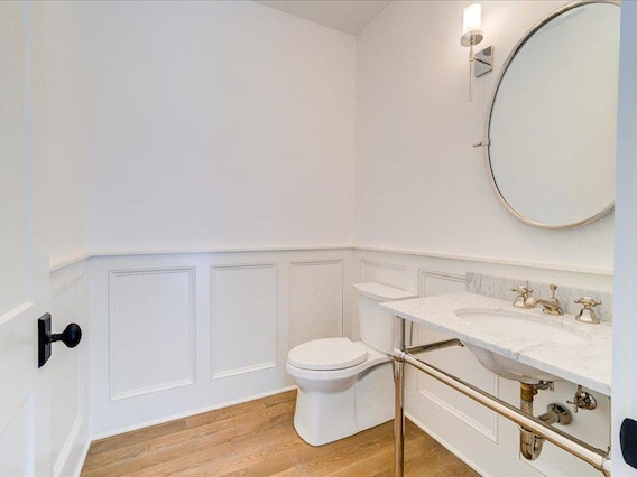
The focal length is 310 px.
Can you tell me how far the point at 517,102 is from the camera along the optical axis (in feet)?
4.31

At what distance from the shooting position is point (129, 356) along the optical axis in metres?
1.75

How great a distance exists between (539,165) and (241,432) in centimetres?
197

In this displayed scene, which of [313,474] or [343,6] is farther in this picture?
[343,6]

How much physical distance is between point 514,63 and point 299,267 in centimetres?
162

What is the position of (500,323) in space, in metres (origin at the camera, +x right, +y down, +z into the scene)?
(0.71, 0.33, 1.22)

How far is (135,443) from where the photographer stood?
5.34 feet

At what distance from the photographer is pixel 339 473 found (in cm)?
146

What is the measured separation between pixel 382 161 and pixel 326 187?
450 millimetres

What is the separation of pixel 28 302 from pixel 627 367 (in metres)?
0.89

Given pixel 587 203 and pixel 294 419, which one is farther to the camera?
pixel 294 419

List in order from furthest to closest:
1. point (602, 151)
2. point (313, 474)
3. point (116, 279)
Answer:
point (116, 279) → point (313, 474) → point (602, 151)

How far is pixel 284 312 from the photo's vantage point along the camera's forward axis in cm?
215

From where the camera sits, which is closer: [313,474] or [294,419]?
[313,474]

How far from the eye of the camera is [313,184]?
2.26 m

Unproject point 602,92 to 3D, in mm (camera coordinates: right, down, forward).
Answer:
(965, -498, 1065)

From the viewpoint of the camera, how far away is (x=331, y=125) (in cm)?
231

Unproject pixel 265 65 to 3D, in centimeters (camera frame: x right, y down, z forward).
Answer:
(-36, -117, 206)

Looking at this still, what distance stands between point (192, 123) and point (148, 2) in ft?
2.26

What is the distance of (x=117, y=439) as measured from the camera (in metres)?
1.66

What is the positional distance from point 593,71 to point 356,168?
147 cm

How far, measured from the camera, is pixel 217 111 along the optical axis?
1933 mm

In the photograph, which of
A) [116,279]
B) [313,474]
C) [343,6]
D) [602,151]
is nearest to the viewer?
[602,151]
